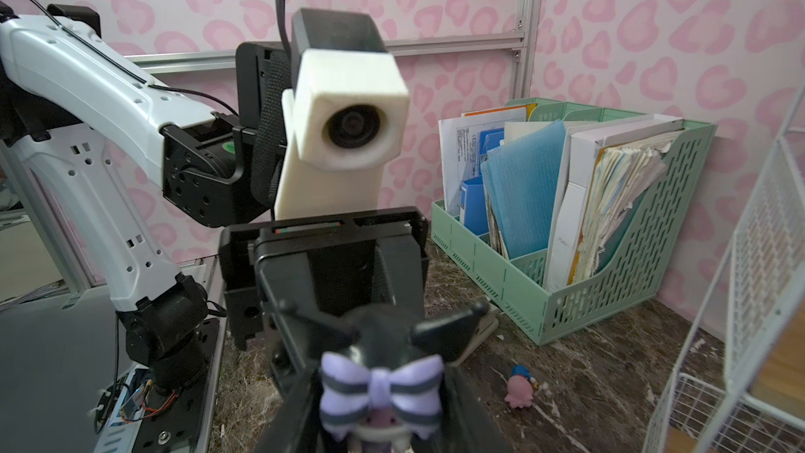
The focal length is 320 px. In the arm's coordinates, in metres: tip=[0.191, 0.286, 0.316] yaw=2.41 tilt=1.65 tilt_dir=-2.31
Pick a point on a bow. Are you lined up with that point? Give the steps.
Bow: pixel (382, 391)
Going straight down, the gripper lands: below the picture
Error right in the picture ≈ 0.001 m
Error up in the picture ≈ -0.007 m (as if seen from straight overhead; perspective puts the point's pixel above the landing spot)
Picture right, in the arm's axes = (cos(yaw), sin(yaw)) = (cos(2.41), sin(2.41)) = (-0.744, 0.668)
Picture up, in the arm's axes = (-sin(yaw), cos(yaw)) = (-0.668, -0.744)
Move = error right × picture right + error up × picture up = 0.001 × (-0.744, 0.668) + (-0.007) × (-0.668, -0.744) = (0.004, 0.006) m
Goal = tip + move = (0.191, 0.286) + (0.004, 0.006) = (0.195, 0.292) m
Length of the move = √(0.004² + 0.006²) = 0.007 m
Lined up (within 0.02 m)? 0.007 < 0.02, so yes
